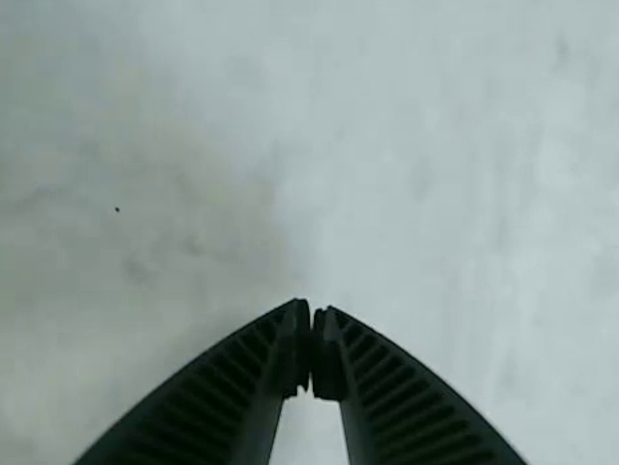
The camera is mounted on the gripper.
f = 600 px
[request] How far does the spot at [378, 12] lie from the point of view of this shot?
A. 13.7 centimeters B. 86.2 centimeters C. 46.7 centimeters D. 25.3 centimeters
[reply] A. 13.7 centimeters
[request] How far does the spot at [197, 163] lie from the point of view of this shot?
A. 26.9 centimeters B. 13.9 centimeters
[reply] B. 13.9 centimeters
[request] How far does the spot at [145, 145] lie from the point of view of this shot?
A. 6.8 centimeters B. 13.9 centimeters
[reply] B. 13.9 centimeters
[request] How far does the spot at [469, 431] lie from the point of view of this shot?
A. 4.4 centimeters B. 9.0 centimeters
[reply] B. 9.0 centimeters
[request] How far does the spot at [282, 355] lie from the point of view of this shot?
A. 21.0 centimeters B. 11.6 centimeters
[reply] B. 11.6 centimeters
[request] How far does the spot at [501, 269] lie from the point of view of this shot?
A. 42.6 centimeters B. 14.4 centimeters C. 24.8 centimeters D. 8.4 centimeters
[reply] B. 14.4 centimeters
